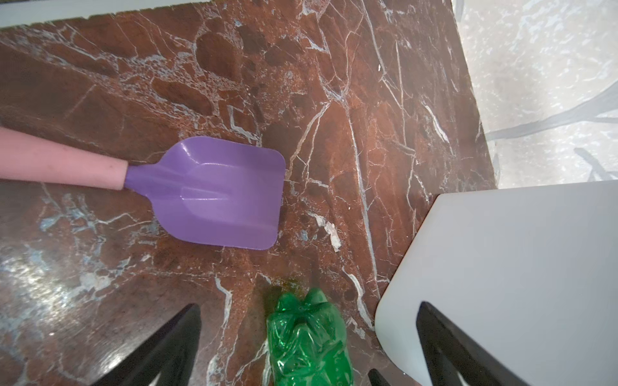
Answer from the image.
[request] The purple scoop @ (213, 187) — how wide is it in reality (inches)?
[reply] 3 inches
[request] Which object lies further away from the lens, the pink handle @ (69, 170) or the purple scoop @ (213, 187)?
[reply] the purple scoop
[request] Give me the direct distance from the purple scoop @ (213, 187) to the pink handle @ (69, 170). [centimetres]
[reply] 7 centimetres
